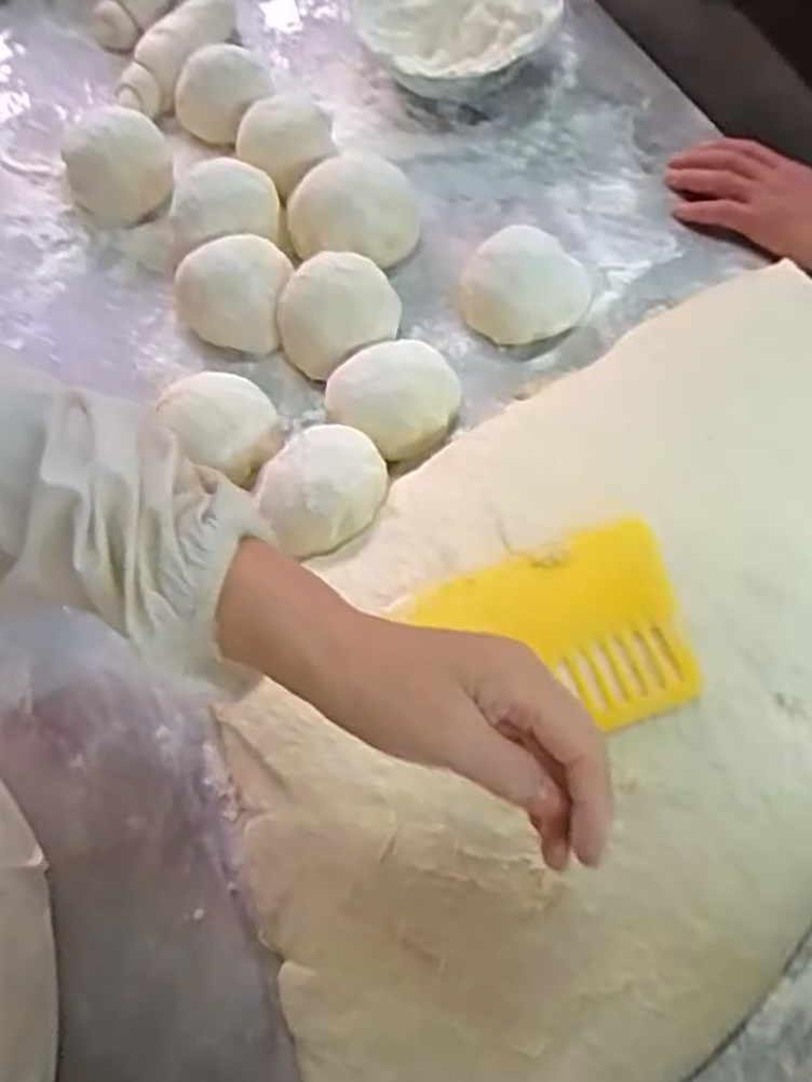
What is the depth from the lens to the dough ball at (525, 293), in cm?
68.0
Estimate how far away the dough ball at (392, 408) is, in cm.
63.6
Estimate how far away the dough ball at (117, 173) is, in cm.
72.9
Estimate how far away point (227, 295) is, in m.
0.635
